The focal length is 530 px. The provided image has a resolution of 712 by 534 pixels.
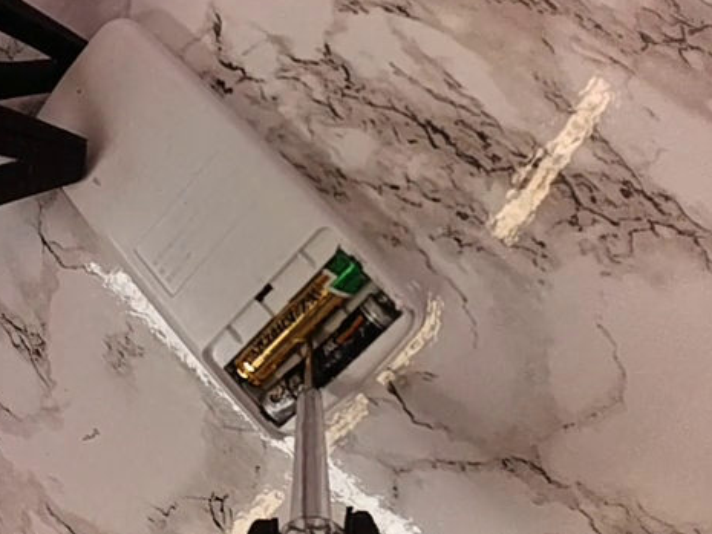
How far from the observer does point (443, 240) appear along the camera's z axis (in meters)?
0.137

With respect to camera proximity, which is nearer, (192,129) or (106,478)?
(192,129)

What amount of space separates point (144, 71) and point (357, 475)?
0.131m

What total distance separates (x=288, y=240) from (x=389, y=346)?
3.6 centimetres

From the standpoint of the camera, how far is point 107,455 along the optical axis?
158 mm

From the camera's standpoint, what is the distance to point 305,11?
0.477ft

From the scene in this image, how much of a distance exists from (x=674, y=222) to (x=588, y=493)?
2.97 inches

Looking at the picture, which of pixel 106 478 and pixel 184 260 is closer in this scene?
pixel 184 260

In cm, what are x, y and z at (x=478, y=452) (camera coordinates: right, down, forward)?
(3.4, 4.9, 13.3)

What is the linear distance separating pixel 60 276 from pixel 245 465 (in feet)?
0.300

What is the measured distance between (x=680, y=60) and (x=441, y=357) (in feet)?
0.352

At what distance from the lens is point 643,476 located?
0.123 metres

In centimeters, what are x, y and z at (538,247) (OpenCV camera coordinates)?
(4.7, -0.5, 13.1)

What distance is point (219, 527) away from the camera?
0.149 metres

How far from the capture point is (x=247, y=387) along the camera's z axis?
13.3 centimetres

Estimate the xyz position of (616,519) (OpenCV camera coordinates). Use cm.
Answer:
(7.4, 6.9, 12.4)

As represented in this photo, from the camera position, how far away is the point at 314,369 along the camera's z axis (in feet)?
0.421

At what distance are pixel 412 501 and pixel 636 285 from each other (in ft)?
0.274

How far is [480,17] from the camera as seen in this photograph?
134mm

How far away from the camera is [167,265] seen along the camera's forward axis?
13.3 cm
